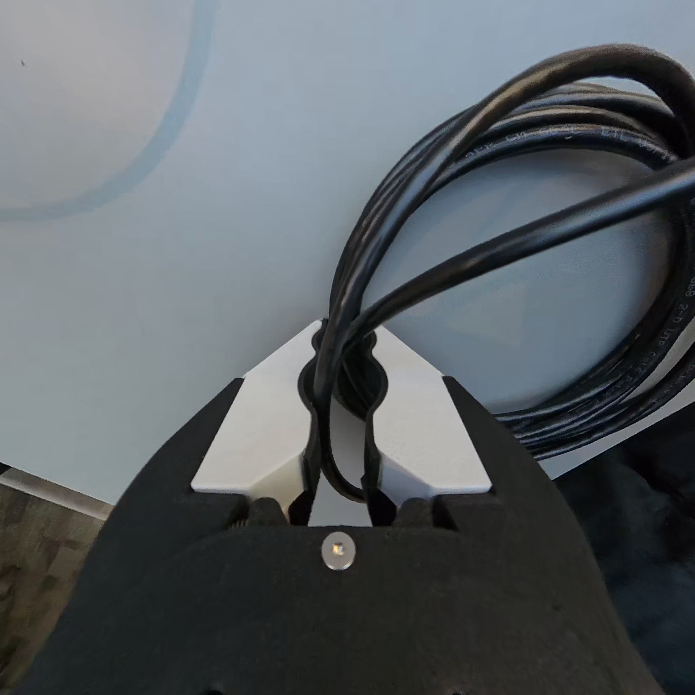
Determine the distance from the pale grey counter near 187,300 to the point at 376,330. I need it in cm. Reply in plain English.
A straight line from the pale grey counter near 187,300 to the point at 376,330 would be 10.1 cm long.
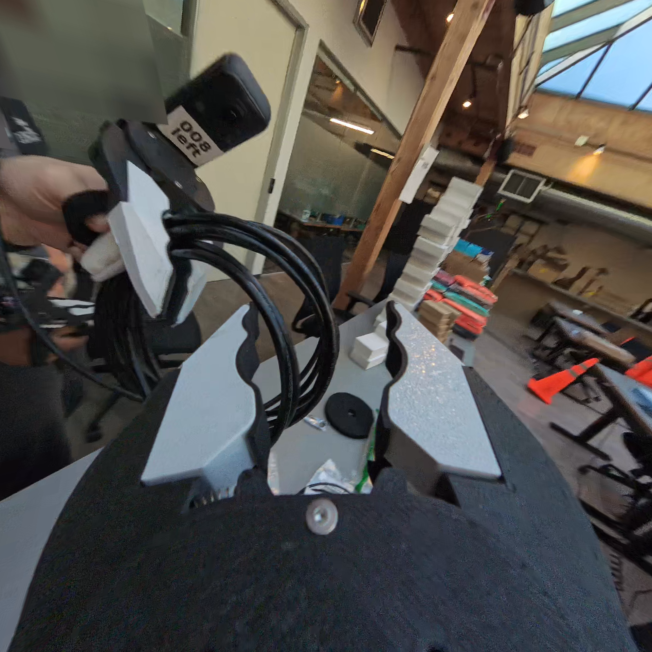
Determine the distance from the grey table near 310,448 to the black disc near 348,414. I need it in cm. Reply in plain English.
A straight line from the grey table near 310,448 to the black disc near 348,414 would be 19.9 cm long.
